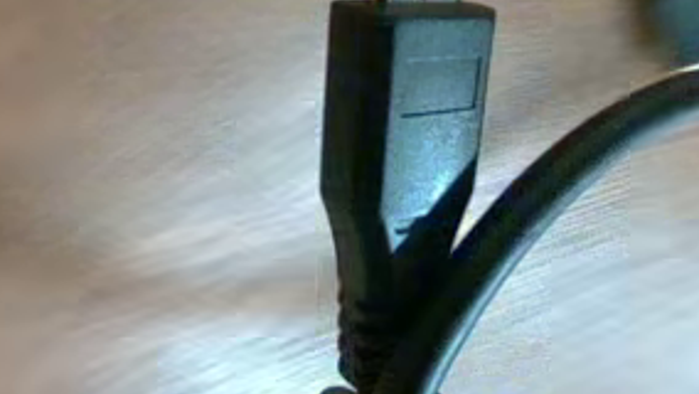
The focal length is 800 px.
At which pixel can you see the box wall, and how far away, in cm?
No box wall in view, so I can't say.

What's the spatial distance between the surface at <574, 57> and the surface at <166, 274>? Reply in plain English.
About 11.1 cm apart.

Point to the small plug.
<404, 97>

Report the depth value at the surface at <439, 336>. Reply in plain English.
Its depth is about 8.2 cm.

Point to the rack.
I can't spot any rack.

